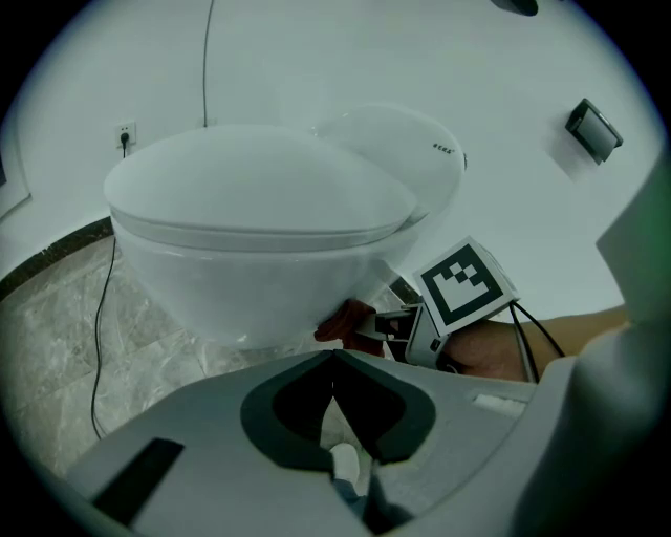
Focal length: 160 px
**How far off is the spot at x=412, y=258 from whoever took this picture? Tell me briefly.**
The estimated depth of the spot at x=412, y=258 from the camera is 65.9 centimeters.

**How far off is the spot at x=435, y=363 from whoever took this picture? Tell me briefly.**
The estimated depth of the spot at x=435, y=363 from the camera is 10.5 centimeters.

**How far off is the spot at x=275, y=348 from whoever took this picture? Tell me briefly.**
The estimated depth of the spot at x=275, y=348 from the camera is 41.5 centimeters.

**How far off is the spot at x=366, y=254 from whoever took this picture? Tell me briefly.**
The estimated depth of the spot at x=366, y=254 from the camera is 15.8 centimeters.

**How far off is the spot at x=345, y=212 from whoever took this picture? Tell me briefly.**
The estimated depth of the spot at x=345, y=212 from the camera is 13.1 centimeters.

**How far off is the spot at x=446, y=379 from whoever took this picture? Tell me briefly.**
The estimated depth of the spot at x=446, y=379 from the camera is 5.9 centimeters.

